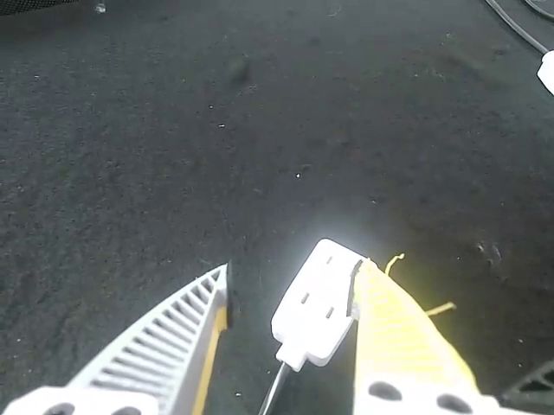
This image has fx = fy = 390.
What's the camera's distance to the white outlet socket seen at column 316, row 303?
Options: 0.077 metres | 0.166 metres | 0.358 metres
0.166 metres
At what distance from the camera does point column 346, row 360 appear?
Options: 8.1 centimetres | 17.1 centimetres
17.1 centimetres
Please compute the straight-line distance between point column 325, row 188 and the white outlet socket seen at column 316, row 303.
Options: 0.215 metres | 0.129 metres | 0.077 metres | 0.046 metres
0.077 metres
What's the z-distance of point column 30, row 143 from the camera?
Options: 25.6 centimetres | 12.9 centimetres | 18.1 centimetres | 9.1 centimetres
25.6 centimetres
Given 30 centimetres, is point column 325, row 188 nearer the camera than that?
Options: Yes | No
Yes
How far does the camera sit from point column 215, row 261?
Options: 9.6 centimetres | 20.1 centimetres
20.1 centimetres
